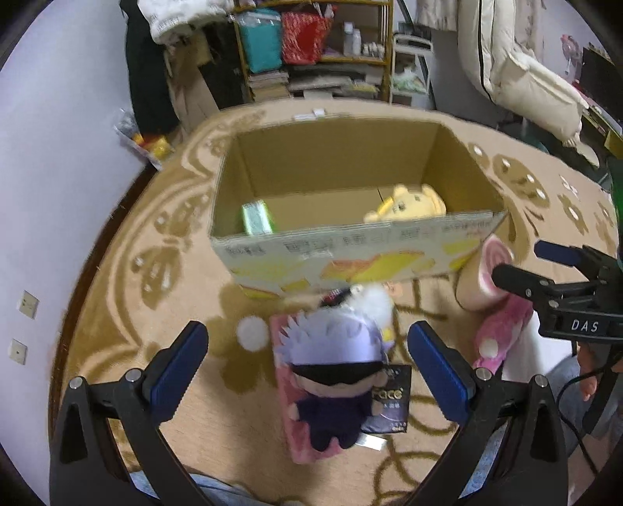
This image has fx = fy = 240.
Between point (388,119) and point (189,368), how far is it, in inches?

about 11.0 inches

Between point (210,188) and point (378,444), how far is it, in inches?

about 15.3 inches

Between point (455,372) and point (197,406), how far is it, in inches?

about 8.7 inches

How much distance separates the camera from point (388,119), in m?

about 0.226 meters

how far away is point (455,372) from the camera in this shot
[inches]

about 2.5 inches

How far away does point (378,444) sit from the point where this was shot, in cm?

about 13.5 centimeters

